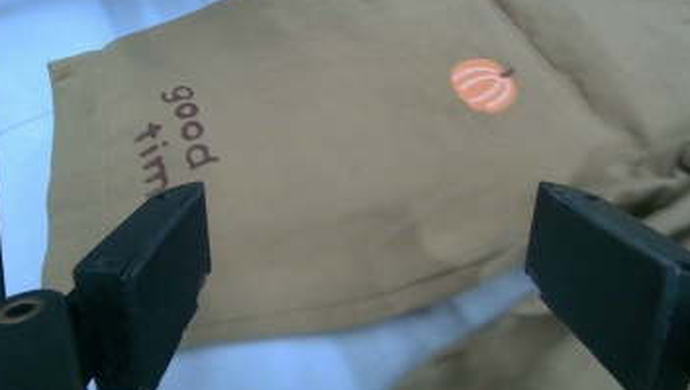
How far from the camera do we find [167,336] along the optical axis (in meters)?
0.076

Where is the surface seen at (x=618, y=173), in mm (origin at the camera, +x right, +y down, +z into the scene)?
(96, -8, 153)

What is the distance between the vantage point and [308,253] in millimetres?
151

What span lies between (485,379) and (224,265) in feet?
0.298

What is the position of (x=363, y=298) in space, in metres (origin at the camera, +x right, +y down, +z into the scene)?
(0.006, 0.035, 0.144)

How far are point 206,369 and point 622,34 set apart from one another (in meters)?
0.218

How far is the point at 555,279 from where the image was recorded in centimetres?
9.0

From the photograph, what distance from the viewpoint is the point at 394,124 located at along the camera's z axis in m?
0.173

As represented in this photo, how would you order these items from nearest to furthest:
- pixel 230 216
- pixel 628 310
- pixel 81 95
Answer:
pixel 628 310 → pixel 230 216 → pixel 81 95

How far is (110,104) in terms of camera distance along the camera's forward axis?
0.179 meters

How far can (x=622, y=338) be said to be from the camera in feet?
0.241

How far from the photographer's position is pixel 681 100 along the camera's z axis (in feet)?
0.578

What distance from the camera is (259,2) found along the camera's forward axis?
8.07 inches

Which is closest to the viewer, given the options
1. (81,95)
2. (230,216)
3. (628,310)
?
(628,310)

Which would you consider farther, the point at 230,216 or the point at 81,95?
the point at 81,95

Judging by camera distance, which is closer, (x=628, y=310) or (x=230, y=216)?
(x=628, y=310)

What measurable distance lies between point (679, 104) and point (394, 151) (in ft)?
0.385

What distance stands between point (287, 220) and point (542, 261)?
0.292 feet

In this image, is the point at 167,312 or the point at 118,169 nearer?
the point at 167,312

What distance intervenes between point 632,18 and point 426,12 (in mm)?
93

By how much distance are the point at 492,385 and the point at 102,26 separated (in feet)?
0.732

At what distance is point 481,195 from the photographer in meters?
0.155

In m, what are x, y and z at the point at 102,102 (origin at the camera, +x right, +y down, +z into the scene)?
(-0.105, -0.040, 0.180)
